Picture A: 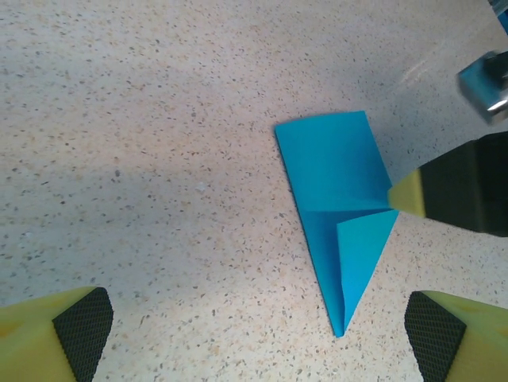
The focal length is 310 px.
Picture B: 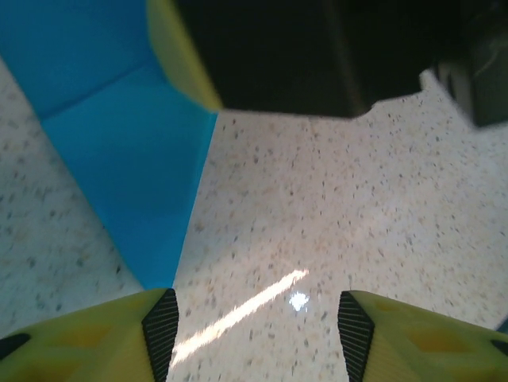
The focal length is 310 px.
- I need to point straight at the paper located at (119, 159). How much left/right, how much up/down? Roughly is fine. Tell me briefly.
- Just 61 mm left and 23 mm up.
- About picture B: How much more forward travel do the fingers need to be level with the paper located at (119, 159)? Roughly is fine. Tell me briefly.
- 58 mm along the approach axis.
